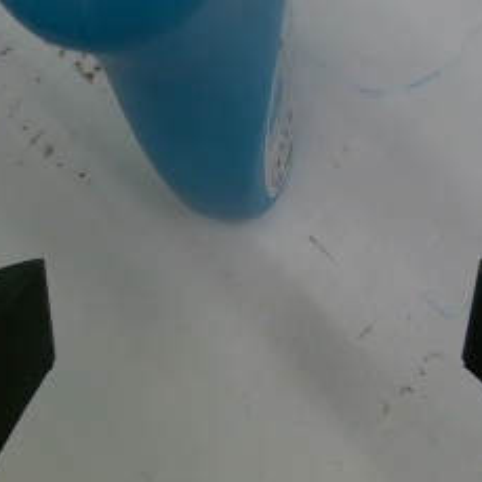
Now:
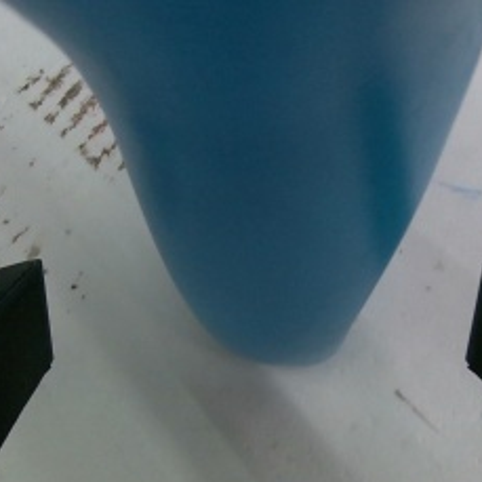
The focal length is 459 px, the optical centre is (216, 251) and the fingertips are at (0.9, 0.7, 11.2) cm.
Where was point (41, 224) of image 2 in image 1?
[52, 128]
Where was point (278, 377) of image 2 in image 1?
[230, 231]
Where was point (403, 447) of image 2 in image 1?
[312, 272]
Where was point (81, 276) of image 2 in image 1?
[86, 167]
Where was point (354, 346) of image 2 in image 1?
[282, 207]
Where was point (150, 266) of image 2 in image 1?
[137, 158]
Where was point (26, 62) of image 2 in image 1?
out of view
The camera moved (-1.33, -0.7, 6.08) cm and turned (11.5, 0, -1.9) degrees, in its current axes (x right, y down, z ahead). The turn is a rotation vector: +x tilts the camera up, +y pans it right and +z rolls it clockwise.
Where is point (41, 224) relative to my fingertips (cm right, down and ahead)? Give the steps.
In image 1: (52, 128)
Lens distortion: small
Without the rotation = (52, 128) rotated by (-11.5, 0, 1.9) degrees = (60, 218)
Parallax in x = 60 - 41 = 19 px
Pixels from centre = 60 - 216 = -156 px
Depth = (focal length * move right - pixels from centre * move ahead) / parallax = (459 * (-1.33) - (-156) * 6.08) / 19 = (-610.47 - (-948.48)) / 19 = 338.01 / 19 = 17.8 cm
Right of the camera = (x - centre x) * depth / focal length = (41 - 216) * 17.8 / 459 = -6.8 cm
Down from the camera = (y - centre y) * depth / focal length = (224 - 251) * 17.8 / 459 = -1.0 cm
From the fingertips = (right, down, depth) - fingertips = (-6.8, -1.0, 17.8) - (0.9, 0.7, 11.2) = (-7.7, -1.7, 6.6) cm
Would closing now pinch that exact spot? no
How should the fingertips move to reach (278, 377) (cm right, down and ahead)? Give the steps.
In image 1: (230, 231)
Lens distortion: small
Without the rotation = (230, 231) rotated by (-11.5, 0, 1.9) degrees = (229, 324)
Parallax in y = 324 - 377 = -53 px
Pixels from centre = 324 - 251 = 73 px
Depth = (focal length * move down - pixels from centre * move ahead) / parallax = (459 * (-0.7) - 73 * 6.08) / (-53) = (-321.3 - 443.84) / (-53) = -765.14 / (-53) = 14.4 cm
Right of the camera = (x - centre x) * depth / focal length = (278 - 216) * 14.4 / 459 = 1.9 cm
Down from the camera = (y - centre y) * depth / focal length = (377 - 251) * 14.4 / 459 = 4.0 cm
From the fingertips = (right, down, depth) - fingertips = (1.9, 4.0, 14.4) - (0.9, 0.7, 11.2) = (1.0, 3.3, 3.2) cm
Would closing now pinch that exact spot? no
